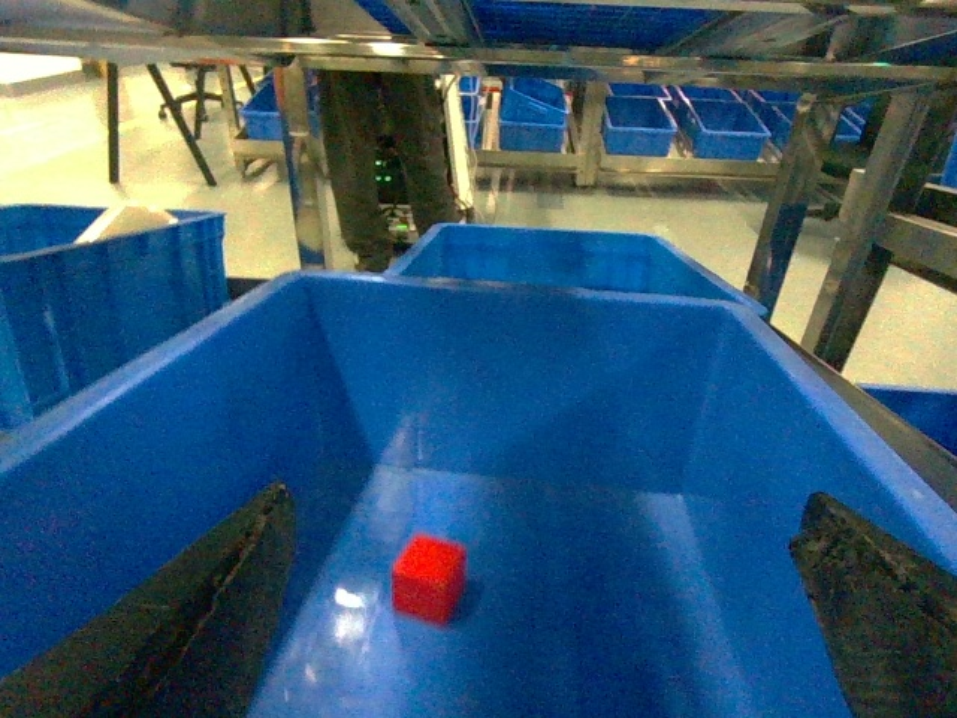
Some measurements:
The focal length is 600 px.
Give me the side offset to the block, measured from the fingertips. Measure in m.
Approximately 0.050 m left.
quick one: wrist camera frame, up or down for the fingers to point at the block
The gripper should go down.
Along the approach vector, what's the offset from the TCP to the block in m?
Around 0.176 m to go.
